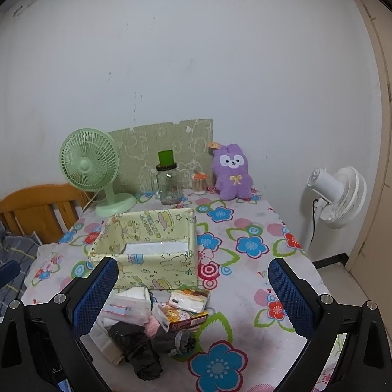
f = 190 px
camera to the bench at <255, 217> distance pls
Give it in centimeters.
52.9 centimeters
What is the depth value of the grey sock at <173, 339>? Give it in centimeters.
19.7 centimeters
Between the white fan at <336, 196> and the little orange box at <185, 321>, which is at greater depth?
the white fan
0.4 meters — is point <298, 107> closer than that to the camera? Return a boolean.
false
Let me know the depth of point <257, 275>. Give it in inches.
13.0 inches
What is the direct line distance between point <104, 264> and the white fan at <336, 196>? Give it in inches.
32.3 inches
